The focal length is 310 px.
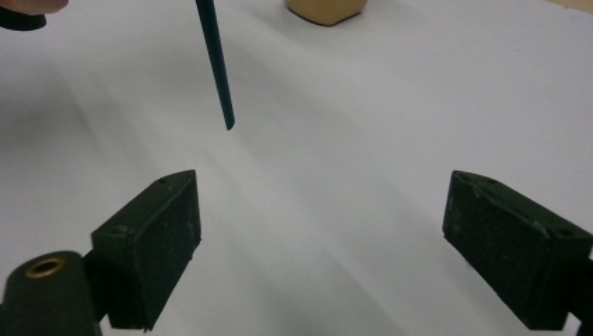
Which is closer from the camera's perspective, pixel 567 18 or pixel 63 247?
pixel 63 247

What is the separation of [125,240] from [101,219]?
11.7cm

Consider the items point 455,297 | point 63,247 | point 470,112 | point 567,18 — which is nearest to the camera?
point 455,297

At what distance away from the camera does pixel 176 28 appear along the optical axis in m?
0.280

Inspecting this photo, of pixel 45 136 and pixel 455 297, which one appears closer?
pixel 455 297

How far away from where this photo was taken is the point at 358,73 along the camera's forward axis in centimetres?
22.4

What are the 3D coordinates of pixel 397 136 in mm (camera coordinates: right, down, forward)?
(61, -19, 183)

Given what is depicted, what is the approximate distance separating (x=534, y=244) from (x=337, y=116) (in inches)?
5.60

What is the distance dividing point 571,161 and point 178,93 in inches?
9.74

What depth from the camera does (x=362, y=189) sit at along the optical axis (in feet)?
0.526

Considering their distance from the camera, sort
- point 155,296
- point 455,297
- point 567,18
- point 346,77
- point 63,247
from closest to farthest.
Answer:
point 155,296 < point 455,297 < point 63,247 < point 346,77 < point 567,18

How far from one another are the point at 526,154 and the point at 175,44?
10.66 inches

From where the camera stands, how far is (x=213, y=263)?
13.9 cm

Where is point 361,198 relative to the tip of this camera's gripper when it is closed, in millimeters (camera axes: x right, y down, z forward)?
(25, 9, 45)

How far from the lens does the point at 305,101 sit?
0.207 metres

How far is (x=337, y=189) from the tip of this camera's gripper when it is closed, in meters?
0.051

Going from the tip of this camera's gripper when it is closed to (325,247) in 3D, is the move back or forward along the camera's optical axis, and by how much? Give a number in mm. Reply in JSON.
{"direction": "forward", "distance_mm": 29}

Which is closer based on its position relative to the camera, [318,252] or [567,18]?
[318,252]

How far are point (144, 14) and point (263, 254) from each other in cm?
28.2

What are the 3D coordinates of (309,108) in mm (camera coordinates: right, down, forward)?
(9, -39, 202)

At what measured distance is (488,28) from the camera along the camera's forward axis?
25.7 centimetres

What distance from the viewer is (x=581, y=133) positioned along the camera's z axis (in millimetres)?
178

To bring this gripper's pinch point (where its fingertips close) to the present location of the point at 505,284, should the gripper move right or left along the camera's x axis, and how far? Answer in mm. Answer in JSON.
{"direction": "right", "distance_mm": 42}

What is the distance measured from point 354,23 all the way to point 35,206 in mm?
269

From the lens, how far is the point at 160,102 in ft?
0.697

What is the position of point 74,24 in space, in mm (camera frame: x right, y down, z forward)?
(-215, -139, 293)

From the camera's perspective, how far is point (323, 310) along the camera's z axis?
0.407ft
